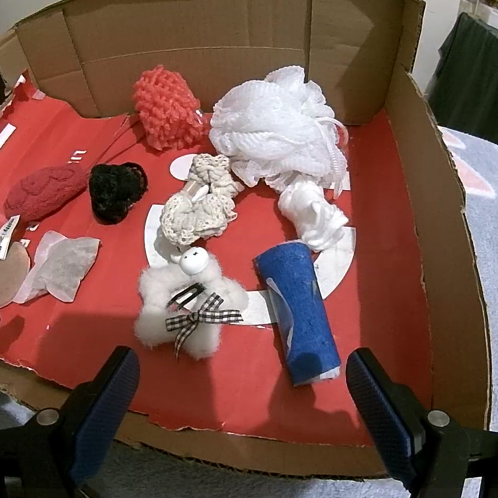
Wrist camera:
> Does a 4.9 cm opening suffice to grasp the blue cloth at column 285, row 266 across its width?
yes
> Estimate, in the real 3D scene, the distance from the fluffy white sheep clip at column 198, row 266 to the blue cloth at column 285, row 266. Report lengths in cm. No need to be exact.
5 cm
